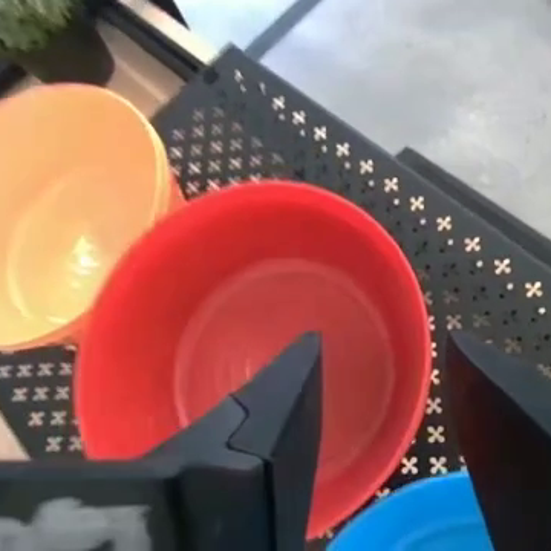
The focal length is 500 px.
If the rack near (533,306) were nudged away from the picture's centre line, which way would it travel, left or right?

right

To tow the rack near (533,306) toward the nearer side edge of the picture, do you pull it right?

yes

